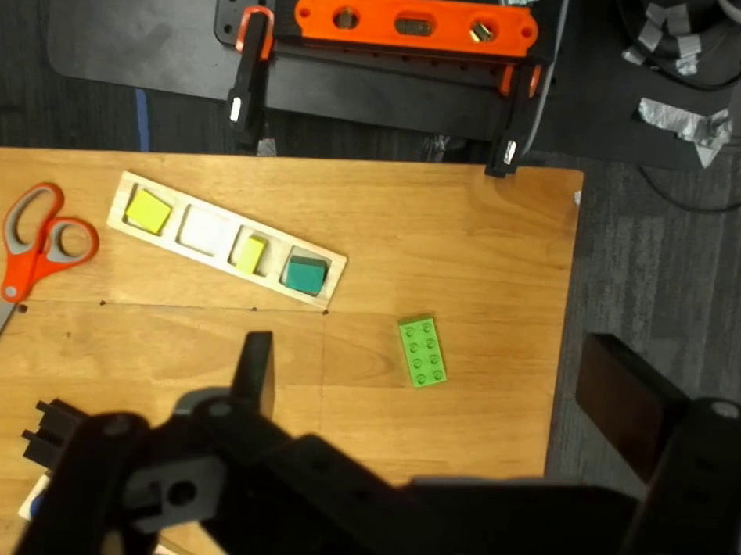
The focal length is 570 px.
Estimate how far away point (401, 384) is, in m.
0.560
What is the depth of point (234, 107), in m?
0.458
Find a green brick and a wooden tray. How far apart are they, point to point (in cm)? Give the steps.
Green brick: at (422, 351), depth ≈ 53.5 cm
Wooden tray: at (219, 260), depth ≈ 52.9 cm
Difference across the image ≈ 20.6 cm
Depth difference = 53.5 − 52.9 = 0.6 cm
Total distance = √(difference across the image² + depth difference²) = √(20.6² + 0.6²) = 20.6 cm
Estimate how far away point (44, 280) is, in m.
0.540
